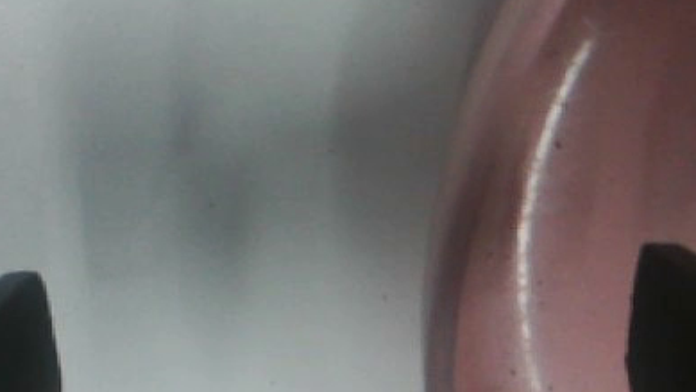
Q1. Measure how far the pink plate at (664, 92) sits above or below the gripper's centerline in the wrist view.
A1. up by 26 millimeters

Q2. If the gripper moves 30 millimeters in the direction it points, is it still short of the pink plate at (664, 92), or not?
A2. no

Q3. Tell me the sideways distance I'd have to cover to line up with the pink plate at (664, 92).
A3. right by 49 millimeters

